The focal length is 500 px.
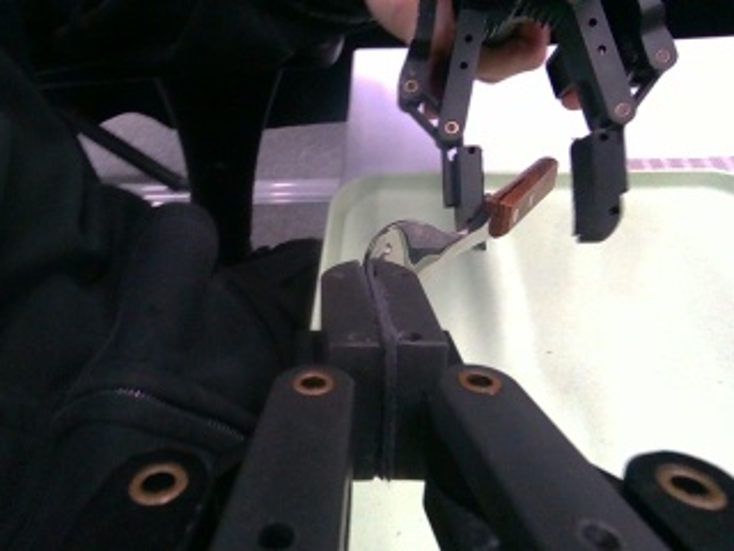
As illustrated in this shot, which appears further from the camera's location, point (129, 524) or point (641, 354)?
point (641, 354)

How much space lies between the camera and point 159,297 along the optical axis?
0.245 meters

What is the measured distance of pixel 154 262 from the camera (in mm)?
263

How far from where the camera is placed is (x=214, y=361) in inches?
9.83

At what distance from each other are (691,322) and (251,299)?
244 millimetres

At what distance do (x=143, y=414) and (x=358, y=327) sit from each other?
0.473 ft

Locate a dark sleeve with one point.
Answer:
(8,285)

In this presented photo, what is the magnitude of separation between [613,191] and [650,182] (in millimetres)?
162

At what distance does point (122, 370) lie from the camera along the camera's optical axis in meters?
0.202

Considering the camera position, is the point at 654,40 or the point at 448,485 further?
the point at 654,40

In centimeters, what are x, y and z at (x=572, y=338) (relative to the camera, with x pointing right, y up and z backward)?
(10.3, -3.2, -26.2)

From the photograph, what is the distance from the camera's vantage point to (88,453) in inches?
7.22

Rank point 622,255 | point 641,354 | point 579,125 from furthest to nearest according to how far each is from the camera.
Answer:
point 579,125
point 622,255
point 641,354

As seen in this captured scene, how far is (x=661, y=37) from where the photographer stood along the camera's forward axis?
19.8 cm

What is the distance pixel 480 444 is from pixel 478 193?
0.505 ft

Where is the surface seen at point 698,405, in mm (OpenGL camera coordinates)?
(147, -58, -236)

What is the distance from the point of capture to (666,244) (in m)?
0.304

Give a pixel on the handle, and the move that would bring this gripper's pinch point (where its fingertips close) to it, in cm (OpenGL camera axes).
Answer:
(524,196), offset (6.4, 4.0, -9.3)

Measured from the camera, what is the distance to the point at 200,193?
1.824 ft
